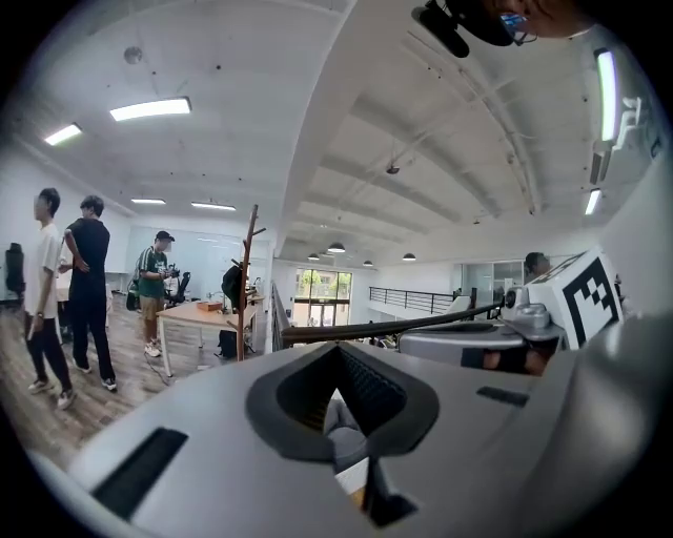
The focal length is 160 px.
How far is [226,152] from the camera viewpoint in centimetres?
244.3

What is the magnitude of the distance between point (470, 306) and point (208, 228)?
9050mm

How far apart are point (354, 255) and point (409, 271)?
269.3cm

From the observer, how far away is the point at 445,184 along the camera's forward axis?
3.213 meters

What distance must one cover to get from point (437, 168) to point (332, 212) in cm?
337.2

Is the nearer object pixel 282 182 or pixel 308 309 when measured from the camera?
pixel 282 182

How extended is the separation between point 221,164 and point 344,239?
536.8 cm

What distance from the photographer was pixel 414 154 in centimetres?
243.1

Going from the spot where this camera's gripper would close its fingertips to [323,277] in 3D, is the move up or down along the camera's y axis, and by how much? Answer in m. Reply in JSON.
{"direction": "down", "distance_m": 0.506}

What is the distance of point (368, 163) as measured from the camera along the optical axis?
2.945 m

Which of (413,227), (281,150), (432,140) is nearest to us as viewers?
(432,140)

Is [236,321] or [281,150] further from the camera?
[281,150]

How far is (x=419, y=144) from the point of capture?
2.149m

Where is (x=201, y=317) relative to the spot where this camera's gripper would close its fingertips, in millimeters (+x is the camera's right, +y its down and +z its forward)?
(-1401, 488, 1193)

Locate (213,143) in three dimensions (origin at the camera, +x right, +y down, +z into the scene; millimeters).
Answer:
(-2330, -2343, 2110)

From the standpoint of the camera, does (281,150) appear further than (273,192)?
No

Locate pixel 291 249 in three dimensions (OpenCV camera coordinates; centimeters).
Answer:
(-206.8, -75.8, 721.2)

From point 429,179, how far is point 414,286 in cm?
475.5

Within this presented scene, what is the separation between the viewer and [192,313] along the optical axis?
135.8 centimetres

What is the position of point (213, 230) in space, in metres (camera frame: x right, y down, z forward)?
(-3.781, -1.090, 4.139)

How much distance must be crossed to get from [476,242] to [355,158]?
231.34 inches

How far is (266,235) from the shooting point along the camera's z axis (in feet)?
17.333

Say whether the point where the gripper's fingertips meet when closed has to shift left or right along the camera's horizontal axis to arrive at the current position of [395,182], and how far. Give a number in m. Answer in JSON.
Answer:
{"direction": "right", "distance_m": 1.483}

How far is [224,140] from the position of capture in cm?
209.9

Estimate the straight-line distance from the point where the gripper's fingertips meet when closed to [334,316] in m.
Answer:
7.314

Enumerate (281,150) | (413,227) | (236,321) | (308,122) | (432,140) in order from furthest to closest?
1. (413,227)
2. (281,150)
3. (432,140)
4. (236,321)
5. (308,122)

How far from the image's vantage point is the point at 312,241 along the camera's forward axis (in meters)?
7.106
